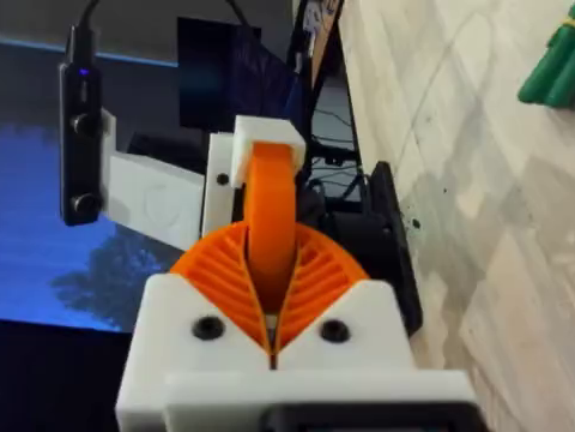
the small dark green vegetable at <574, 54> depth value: 231 mm.
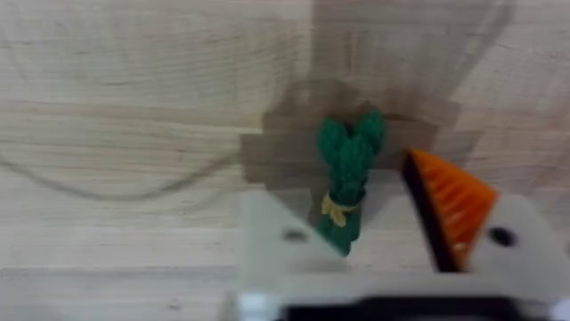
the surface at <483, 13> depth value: 153 mm.
